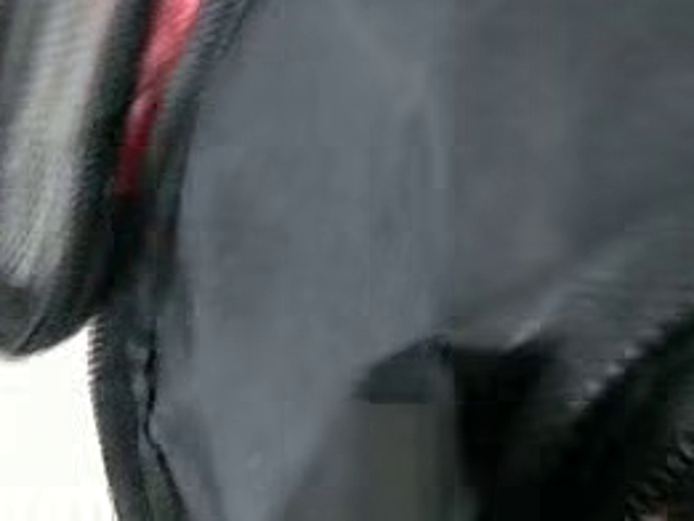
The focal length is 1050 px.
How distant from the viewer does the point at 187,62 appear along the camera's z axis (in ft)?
0.691

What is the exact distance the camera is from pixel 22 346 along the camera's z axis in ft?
0.811

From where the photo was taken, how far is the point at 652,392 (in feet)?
0.243

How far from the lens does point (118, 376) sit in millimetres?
215

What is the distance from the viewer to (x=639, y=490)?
0.243 ft

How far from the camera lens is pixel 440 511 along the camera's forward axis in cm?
6.8

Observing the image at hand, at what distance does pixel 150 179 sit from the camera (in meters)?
0.217

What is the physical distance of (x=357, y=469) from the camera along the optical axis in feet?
0.235

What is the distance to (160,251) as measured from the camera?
211mm
